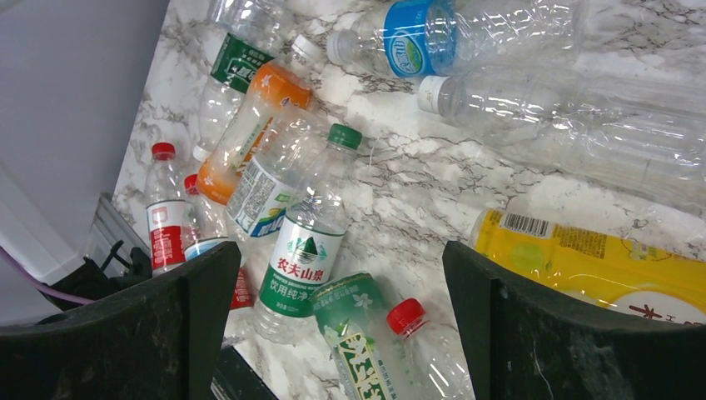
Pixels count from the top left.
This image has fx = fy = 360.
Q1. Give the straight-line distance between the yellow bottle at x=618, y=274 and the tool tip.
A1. about 16.5 centimetres

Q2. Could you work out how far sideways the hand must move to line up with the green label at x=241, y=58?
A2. left: 12.3 centimetres

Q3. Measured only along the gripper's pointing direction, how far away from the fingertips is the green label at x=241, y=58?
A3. about 32.1 centimetres

